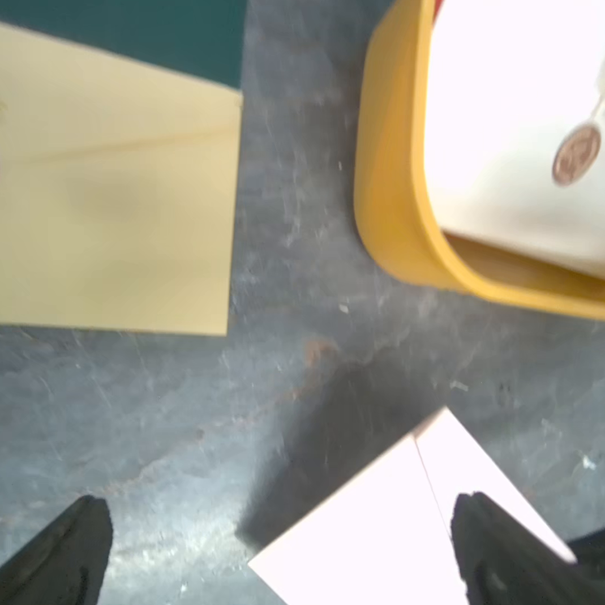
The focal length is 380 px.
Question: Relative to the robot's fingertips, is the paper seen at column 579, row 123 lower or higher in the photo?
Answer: higher

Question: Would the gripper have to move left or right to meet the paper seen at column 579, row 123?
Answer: right

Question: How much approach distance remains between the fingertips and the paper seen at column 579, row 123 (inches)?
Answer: 6.0

